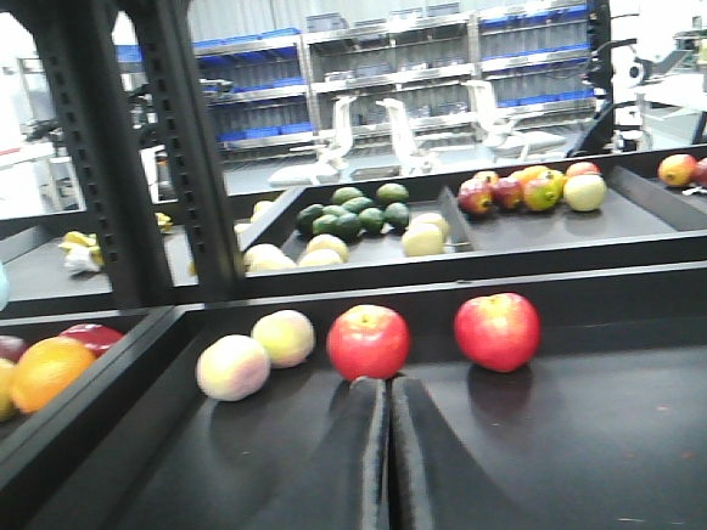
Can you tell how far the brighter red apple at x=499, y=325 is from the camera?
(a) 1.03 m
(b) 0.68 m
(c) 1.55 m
(b)
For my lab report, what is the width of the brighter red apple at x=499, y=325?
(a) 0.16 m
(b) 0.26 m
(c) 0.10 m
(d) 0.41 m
(c)
